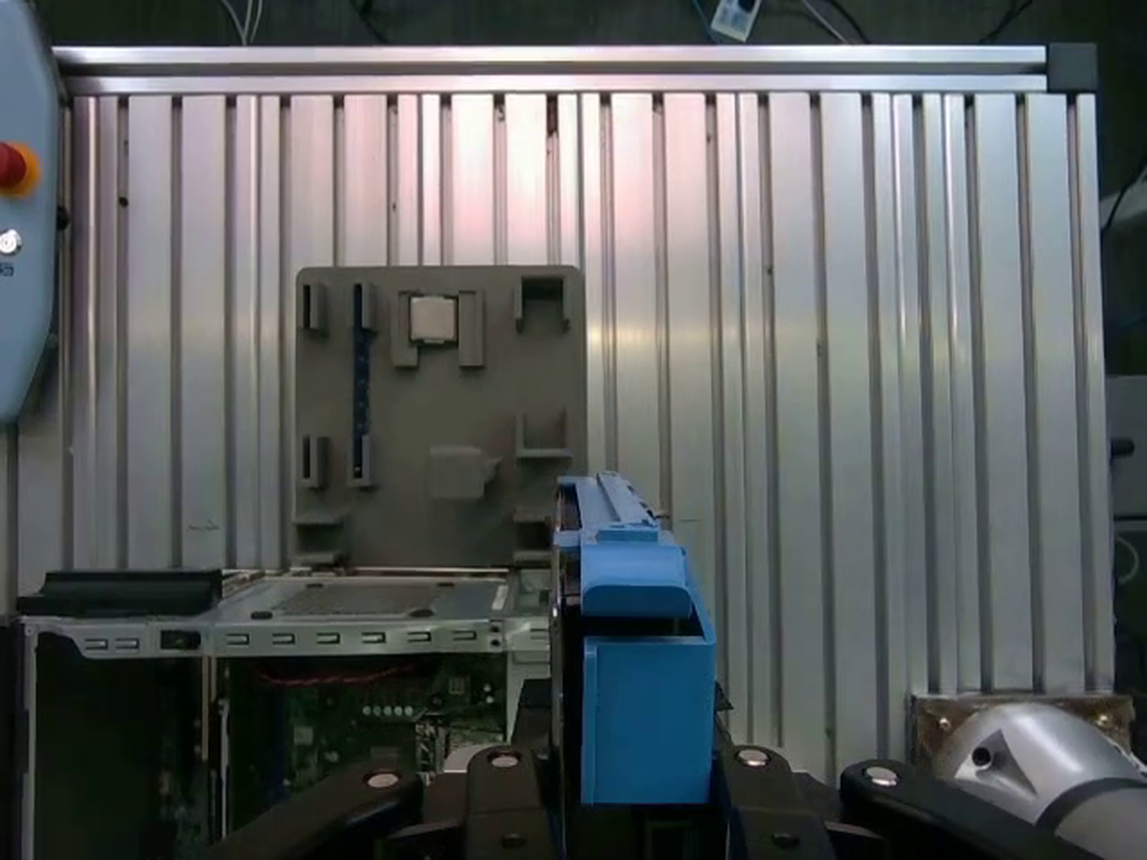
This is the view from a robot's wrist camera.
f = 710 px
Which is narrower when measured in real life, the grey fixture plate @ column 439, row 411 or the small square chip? The small square chip.
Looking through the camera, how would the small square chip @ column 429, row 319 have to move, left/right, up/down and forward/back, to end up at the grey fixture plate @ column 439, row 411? Right by 0.6 cm, then down by 6.5 cm, then forward by 0.8 cm.
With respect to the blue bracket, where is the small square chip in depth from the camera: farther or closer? Farther.
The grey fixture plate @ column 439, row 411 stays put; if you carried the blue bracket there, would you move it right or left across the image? Left.
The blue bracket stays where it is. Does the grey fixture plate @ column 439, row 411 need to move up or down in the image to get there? Down.
